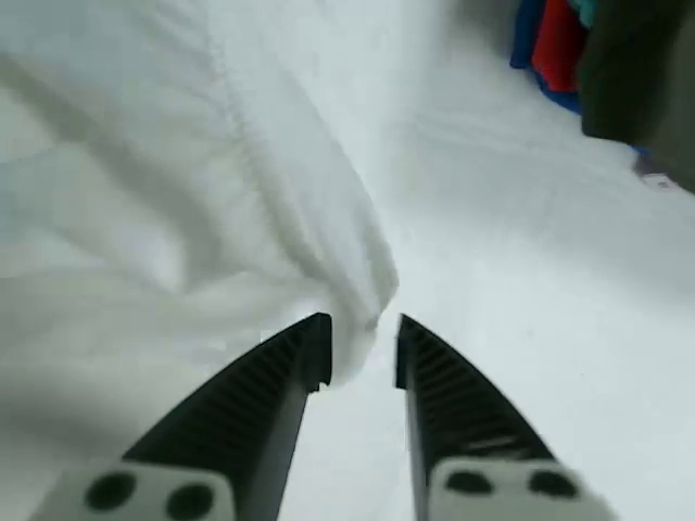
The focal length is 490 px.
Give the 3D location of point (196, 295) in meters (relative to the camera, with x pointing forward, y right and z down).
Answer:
(0.195, -0.058, 0.017)

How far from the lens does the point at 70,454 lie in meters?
0.226

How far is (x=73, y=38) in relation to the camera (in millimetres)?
180

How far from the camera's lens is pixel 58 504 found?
0.069m

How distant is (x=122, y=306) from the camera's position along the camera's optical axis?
0.197m

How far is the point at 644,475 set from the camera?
0.235m

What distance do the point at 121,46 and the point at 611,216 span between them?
0.201m

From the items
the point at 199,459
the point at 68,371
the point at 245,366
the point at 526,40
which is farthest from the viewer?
the point at 68,371

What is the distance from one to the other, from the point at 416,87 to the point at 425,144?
0.071 ft

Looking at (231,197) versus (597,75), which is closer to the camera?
(597,75)

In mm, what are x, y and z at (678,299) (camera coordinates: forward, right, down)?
(211, 144, 19)

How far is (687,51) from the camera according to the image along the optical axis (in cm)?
11.4

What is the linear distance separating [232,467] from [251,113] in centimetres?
13.9

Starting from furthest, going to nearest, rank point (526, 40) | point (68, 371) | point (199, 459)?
point (68, 371)
point (526, 40)
point (199, 459)

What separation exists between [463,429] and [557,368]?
150 millimetres

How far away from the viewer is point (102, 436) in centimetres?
22.5

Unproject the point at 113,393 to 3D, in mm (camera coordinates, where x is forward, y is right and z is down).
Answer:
(219, -101, 62)

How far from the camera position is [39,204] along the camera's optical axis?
0.197 m

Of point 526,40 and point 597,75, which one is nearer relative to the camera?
point 597,75

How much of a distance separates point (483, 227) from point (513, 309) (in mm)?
39

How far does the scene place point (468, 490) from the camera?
0.073m

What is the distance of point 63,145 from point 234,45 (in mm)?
77

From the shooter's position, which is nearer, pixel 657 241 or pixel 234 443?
pixel 234 443
